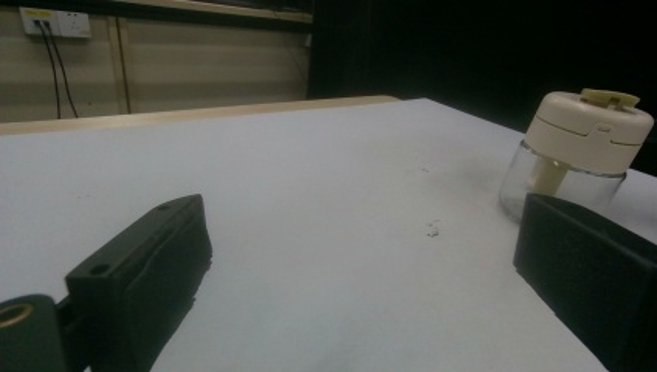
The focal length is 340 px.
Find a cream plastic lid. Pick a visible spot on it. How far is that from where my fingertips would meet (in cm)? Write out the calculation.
Where the fingertips would meet: at (359, 205), depth ~ 11.2 cm
Cream plastic lid: at (589, 129), depth ~ 25.3 cm
Forward = object depth - fingertip depth = 25.3 - 11.2 = 14.1 cm
Right of the fingertips ~ 18.9 cm
Down from the fingertips ~ -4.9 cm
Straight-line distance = sqrt(forward**2 + right**2 + down**2) = sqrt(14.1**2 + 18.9**2 + (-4.9)**2) = 24.1 cm
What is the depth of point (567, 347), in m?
0.193
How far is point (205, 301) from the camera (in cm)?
18.2
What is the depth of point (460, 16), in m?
0.866
